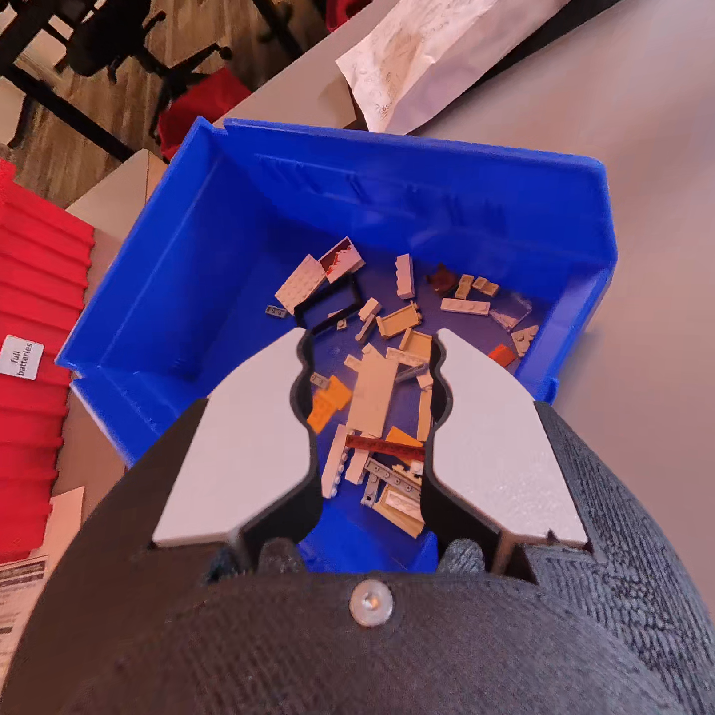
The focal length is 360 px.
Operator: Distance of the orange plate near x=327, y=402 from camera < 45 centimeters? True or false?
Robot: true
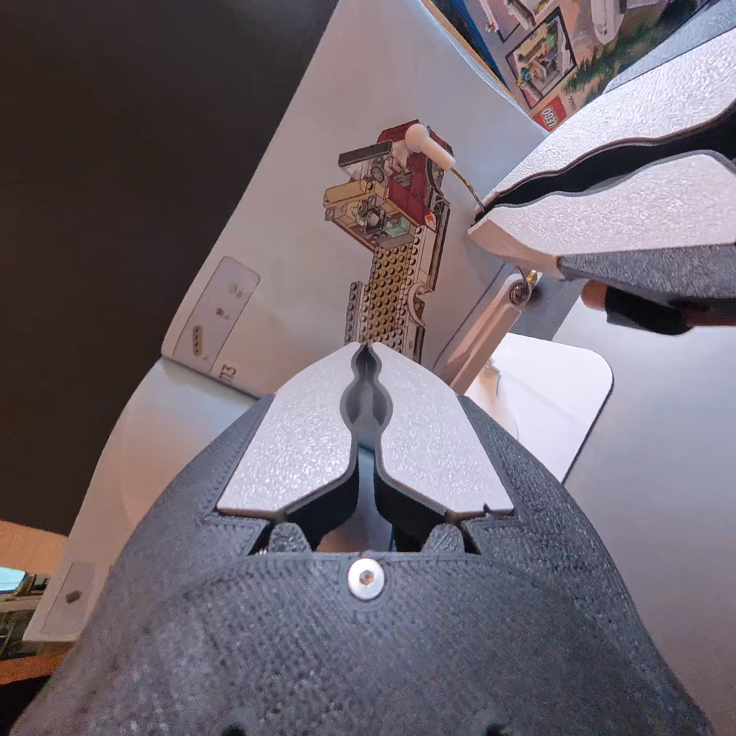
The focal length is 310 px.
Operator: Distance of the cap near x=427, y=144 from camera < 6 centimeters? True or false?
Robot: false
